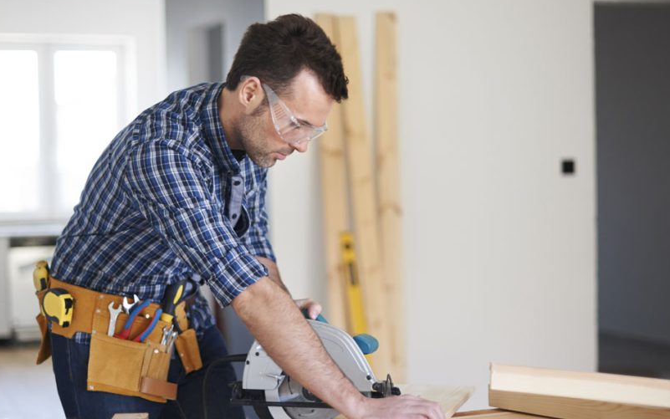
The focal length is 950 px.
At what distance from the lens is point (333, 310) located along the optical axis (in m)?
4.28

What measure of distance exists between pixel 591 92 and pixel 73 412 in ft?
11.1

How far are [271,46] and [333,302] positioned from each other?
2468 millimetres

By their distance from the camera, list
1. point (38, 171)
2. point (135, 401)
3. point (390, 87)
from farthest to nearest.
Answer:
point (38, 171) → point (390, 87) → point (135, 401)

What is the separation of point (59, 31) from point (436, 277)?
15.2ft

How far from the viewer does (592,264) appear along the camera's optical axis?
4820 mm

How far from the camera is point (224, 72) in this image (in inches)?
188

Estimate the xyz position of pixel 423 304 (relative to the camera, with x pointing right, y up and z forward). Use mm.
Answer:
(421, -449, 4526)

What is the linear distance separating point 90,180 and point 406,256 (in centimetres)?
258

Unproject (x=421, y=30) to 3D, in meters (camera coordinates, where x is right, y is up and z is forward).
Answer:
(0.41, 0.84, 4.50)

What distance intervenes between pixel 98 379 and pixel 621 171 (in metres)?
5.66

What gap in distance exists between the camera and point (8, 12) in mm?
7677

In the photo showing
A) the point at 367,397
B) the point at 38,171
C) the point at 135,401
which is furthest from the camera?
the point at 38,171

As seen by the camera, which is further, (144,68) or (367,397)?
(144,68)

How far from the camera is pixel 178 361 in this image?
2.22m

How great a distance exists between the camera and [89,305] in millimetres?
2104

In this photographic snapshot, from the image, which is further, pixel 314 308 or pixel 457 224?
pixel 457 224

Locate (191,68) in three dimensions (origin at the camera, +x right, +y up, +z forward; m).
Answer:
(-0.77, 0.76, 5.15)

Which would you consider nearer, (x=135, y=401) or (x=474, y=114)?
(x=135, y=401)

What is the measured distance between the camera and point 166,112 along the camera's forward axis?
6.40 feet

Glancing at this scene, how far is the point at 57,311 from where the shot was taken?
2096 mm

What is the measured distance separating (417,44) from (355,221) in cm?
89

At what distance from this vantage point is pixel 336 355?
1842 mm
